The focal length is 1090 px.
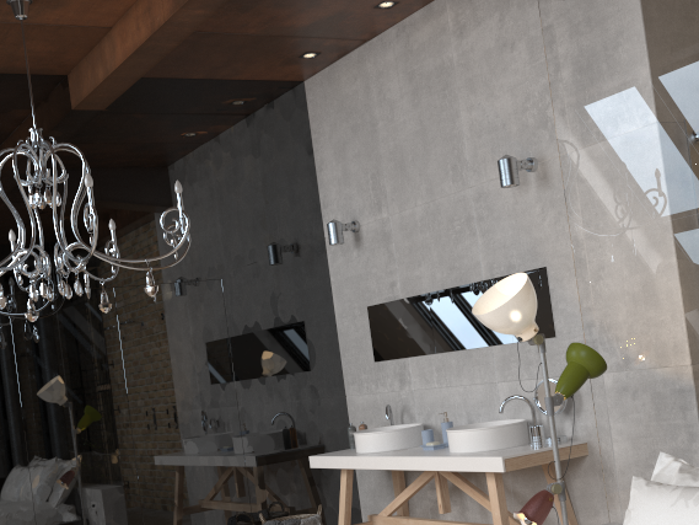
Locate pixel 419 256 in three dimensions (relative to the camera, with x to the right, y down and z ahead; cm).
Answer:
(44, -4, 678)

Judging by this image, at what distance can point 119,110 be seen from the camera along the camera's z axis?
7146 millimetres

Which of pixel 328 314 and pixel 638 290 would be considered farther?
pixel 328 314

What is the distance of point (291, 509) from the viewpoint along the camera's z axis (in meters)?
7.32

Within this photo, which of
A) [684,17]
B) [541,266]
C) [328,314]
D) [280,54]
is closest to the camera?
[684,17]

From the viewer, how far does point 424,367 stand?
680 cm

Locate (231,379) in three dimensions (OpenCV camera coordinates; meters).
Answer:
(-0.79, 0.78, 7.25)

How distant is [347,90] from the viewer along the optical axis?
7.39 meters

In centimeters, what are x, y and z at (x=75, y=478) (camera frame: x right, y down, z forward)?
(-168, 132, 662)

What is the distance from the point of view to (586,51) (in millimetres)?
4554

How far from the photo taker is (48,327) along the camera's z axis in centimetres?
669

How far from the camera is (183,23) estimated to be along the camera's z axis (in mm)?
5660

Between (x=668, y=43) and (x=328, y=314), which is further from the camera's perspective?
(x=328, y=314)

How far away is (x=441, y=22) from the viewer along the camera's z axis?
6444mm

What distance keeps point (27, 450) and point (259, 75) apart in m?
2.95

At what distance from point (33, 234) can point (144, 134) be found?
6.37ft

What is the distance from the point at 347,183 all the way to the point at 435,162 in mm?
1036

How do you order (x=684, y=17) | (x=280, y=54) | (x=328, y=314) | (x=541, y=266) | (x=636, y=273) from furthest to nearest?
(x=328, y=314) → (x=280, y=54) → (x=541, y=266) → (x=636, y=273) → (x=684, y=17)

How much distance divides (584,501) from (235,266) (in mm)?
2934

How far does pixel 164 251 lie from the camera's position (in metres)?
7.14

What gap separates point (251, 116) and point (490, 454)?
3.23m

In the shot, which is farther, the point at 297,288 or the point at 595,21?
the point at 297,288

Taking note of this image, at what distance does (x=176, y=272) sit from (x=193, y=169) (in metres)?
0.71
